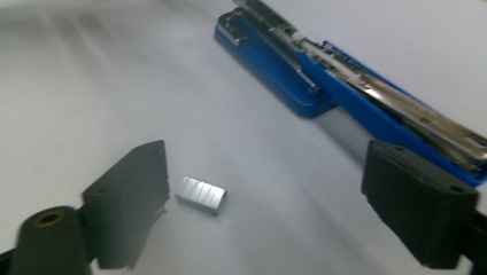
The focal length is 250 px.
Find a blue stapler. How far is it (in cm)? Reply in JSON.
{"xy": [318, 79], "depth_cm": 15.4}
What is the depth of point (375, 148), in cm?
8.4
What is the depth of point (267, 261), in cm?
11.5
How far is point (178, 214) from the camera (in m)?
0.129
